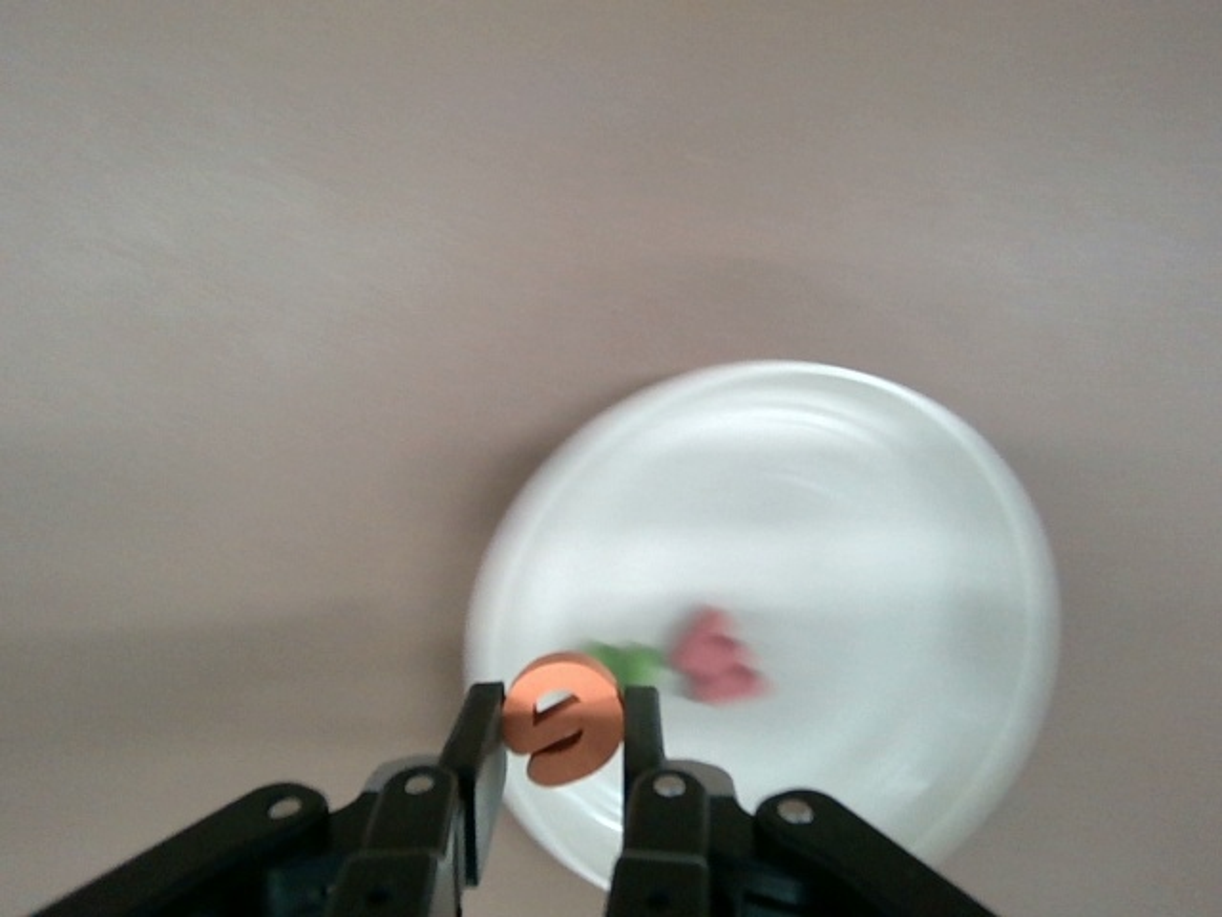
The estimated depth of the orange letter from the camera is 0.151 m.
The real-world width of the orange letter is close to 0.024 m.
